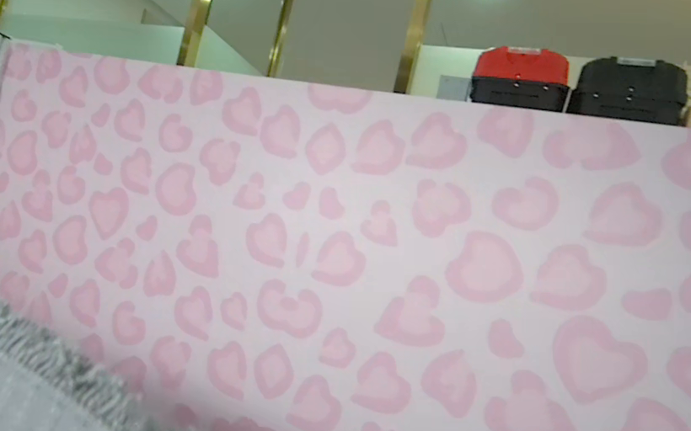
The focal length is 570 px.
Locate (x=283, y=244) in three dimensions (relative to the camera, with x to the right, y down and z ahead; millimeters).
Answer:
(-81, 33, 711)

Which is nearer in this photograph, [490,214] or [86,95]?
[490,214]

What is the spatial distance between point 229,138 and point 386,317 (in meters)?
0.286

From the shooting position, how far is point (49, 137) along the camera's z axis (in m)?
0.805

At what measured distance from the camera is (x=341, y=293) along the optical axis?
689mm

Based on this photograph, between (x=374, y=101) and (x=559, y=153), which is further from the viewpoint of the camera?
(x=374, y=101)

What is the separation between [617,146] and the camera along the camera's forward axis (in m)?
0.641

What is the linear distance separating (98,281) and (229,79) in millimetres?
331

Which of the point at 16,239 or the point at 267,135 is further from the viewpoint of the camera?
the point at 16,239

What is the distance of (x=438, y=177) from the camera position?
2.226ft

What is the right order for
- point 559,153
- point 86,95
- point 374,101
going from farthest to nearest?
point 86,95
point 374,101
point 559,153

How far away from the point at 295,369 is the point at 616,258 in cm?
33.9

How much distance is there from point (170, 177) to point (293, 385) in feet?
0.989

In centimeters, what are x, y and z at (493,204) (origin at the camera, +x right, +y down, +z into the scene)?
(14.2, -1.2, 66.2)

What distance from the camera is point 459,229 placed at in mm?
667

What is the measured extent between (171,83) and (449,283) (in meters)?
0.436

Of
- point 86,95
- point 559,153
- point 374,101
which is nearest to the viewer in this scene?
point 559,153

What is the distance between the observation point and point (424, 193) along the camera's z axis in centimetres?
68.0

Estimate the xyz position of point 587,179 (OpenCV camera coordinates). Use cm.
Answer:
(22.3, -3.6, 64.4)

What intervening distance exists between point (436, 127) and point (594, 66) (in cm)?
100.9

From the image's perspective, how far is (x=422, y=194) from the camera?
681 mm

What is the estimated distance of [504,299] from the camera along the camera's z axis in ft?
2.136

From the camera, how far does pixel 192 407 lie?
28.17 inches
